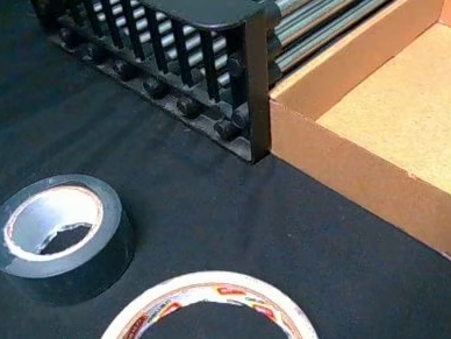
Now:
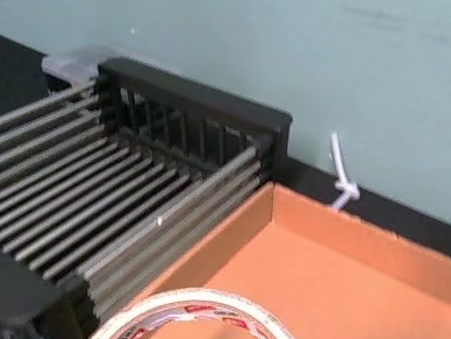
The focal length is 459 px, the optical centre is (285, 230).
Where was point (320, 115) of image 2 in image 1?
out of view
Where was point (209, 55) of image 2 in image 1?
out of view
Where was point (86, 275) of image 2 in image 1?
[278, 4]
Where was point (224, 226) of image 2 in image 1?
[401, 2]
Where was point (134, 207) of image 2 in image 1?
hidden
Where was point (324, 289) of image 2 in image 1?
out of view
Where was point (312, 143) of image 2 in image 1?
out of view
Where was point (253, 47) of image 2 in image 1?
out of view
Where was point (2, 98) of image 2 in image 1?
out of view
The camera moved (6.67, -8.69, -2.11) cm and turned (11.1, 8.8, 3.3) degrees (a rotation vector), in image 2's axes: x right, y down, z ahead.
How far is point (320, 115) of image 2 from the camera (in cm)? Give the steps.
Same point in image 1: out of view, so can't triangulate
Depth ≈ 46.6 cm
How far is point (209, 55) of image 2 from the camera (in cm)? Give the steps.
Same point in image 1: out of view, so can't triangulate
Depth ≈ 51.1 cm
